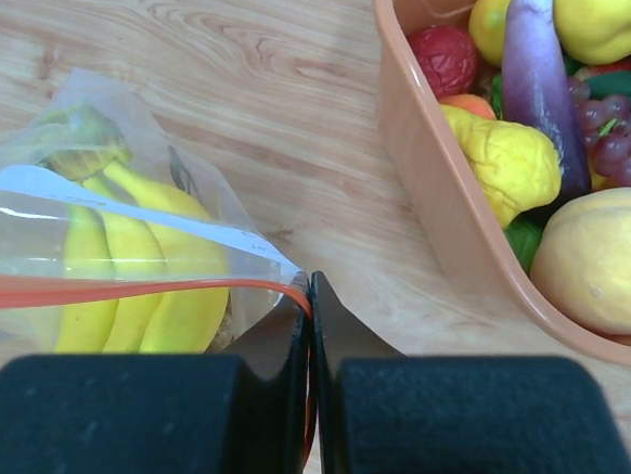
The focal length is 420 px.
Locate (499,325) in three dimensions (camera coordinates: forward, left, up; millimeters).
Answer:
(350, -153, -74)

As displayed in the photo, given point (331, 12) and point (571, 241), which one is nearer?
point (571, 241)

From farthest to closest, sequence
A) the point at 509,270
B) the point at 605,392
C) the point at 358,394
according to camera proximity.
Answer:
the point at 605,392
the point at 509,270
the point at 358,394

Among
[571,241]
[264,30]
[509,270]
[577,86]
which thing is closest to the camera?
[509,270]

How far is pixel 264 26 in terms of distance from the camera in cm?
39.9

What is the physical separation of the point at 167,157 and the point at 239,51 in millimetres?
124

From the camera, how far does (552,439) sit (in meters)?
0.030

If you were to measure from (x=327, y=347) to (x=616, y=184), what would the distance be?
259 millimetres

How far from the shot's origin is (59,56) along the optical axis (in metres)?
0.397

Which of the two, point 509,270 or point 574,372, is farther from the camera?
point 509,270

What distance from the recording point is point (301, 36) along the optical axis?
1.303 feet

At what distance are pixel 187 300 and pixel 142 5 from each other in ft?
1.048

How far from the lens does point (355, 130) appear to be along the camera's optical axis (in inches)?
14.98

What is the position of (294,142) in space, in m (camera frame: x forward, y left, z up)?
(0.379, 0.019, 0.085)

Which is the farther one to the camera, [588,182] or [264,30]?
[264,30]

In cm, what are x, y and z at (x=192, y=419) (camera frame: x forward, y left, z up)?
(3.1, 0.9, -1.4)

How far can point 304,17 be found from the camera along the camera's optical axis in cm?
40.0

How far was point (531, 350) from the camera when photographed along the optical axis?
347 mm

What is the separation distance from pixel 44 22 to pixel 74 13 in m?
0.030

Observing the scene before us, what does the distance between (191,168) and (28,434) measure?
0.360 metres

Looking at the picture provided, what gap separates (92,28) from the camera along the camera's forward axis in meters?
0.402

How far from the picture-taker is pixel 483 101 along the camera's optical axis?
276 mm

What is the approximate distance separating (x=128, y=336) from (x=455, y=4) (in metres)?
0.328
